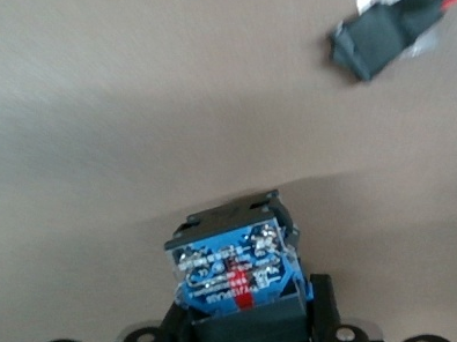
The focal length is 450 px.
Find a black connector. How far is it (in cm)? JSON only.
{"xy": [367, 42], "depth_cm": 14.6}
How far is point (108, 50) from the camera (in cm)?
16.1
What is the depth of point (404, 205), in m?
0.168
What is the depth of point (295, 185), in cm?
16.7
